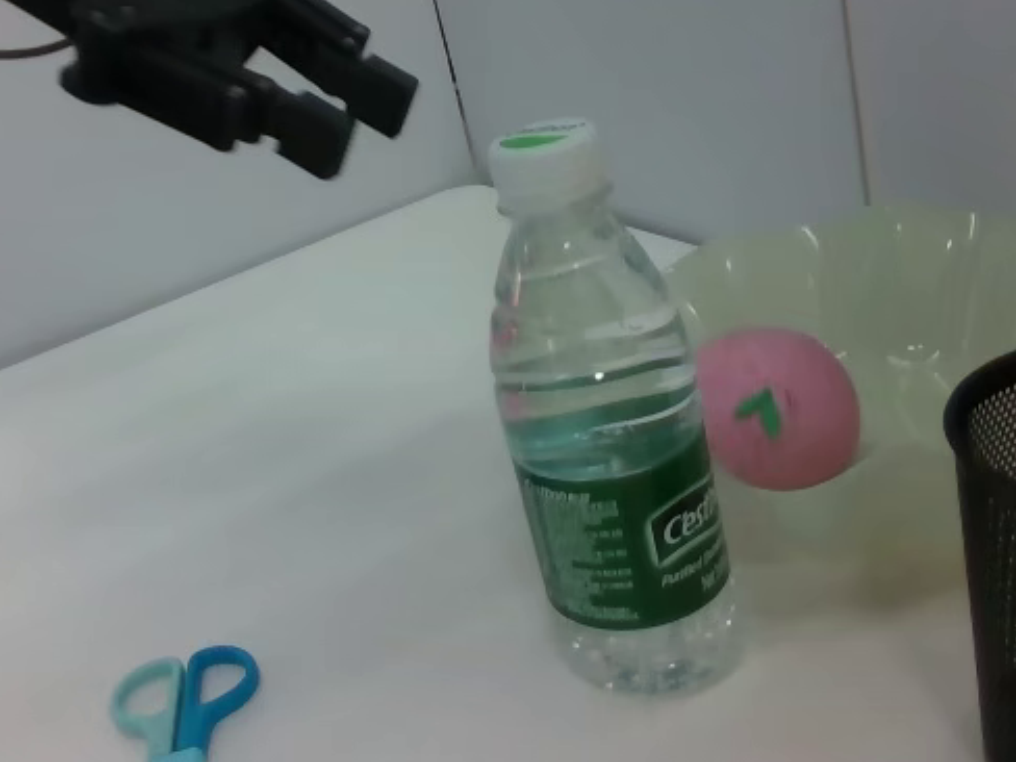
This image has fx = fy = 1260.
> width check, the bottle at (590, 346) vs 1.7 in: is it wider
Yep.
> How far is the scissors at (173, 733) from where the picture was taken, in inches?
Roughly 17.0 in.
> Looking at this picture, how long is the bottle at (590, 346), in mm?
Roughly 180 mm.
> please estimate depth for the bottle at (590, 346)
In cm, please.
Roughly 35.5 cm.
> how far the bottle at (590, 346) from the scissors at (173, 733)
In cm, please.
Roughly 20.3 cm.
